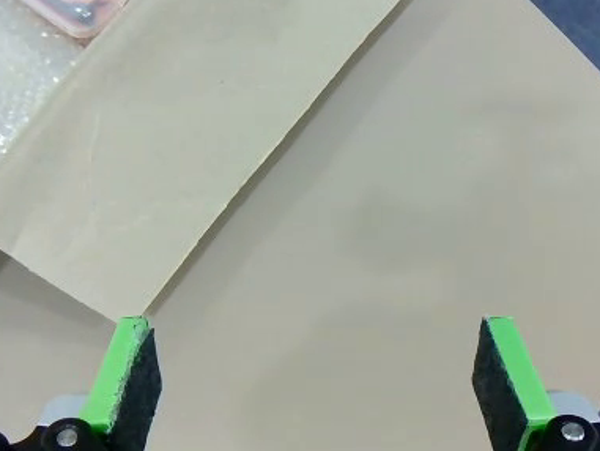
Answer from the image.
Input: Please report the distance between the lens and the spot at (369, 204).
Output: 39.8 cm
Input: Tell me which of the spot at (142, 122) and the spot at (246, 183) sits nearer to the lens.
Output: The spot at (142, 122)
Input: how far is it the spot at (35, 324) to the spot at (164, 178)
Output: 14.8 cm
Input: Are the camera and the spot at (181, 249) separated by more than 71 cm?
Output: No
